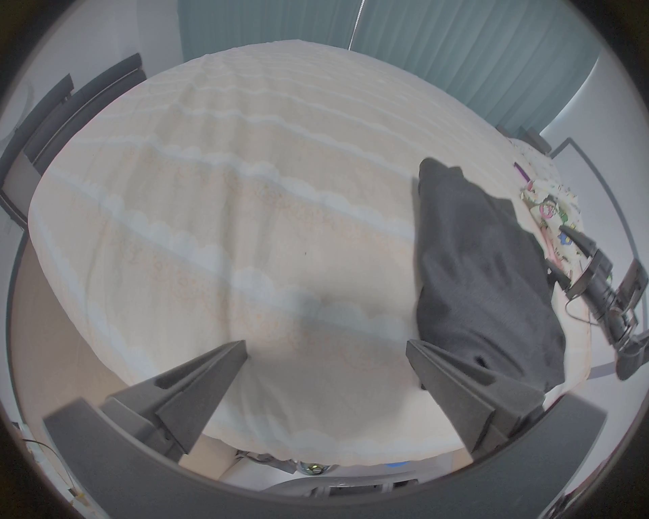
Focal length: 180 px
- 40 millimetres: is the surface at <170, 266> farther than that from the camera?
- yes
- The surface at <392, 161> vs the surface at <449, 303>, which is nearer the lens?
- the surface at <449, 303>
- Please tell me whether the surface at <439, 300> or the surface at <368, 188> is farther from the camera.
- the surface at <368, 188>
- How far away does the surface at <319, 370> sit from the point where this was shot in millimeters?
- 83 millimetres
